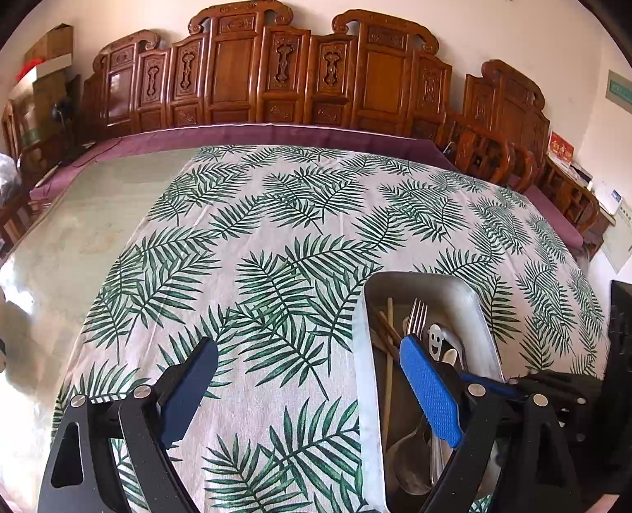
Give me the depth of the rectangular grey metal tray located at (361, 361). (Unit: mm) ~191 millimetres.
Depth estimate for the spot at pixel (133, 269), please. (Unit: mm) ~261 millimetres.
distance the rectangular grey metal tray located at (361, 361) and the spot at pixel (448, 229)
(Unit: mm) ~300 millimetres.
From the camera, how far is the spot at pixel (527, 242)? (Unit: mm) ~407 millimetres.
checking depth order, the spot at pixel (520, 233) or the spot at pixel (321, 407) nearer the camera? The spot at pixel (321, 407).
